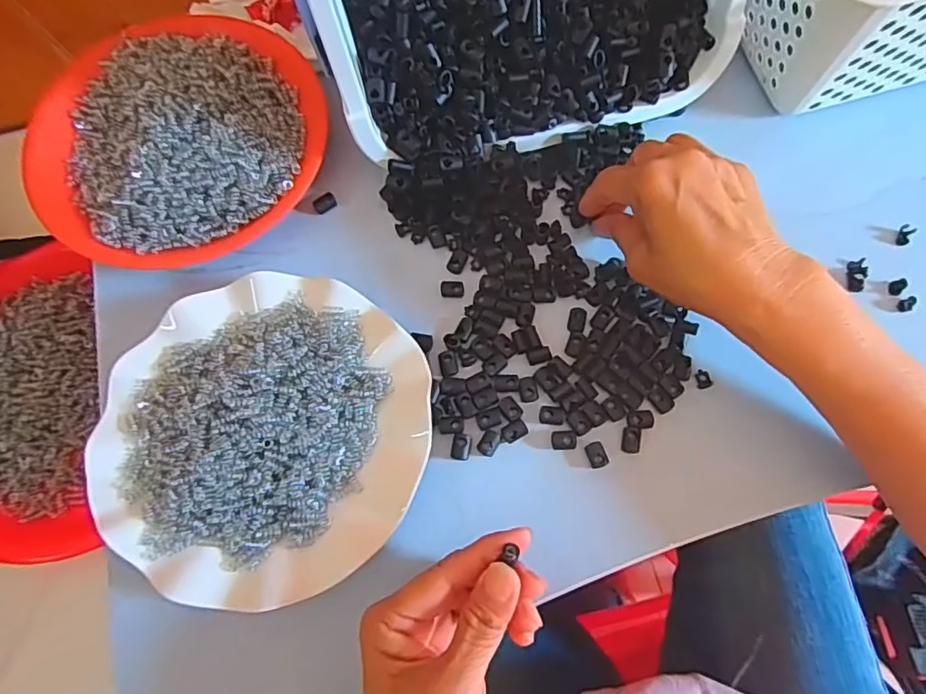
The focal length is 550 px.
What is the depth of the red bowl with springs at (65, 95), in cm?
37.8
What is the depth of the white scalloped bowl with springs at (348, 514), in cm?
31.7
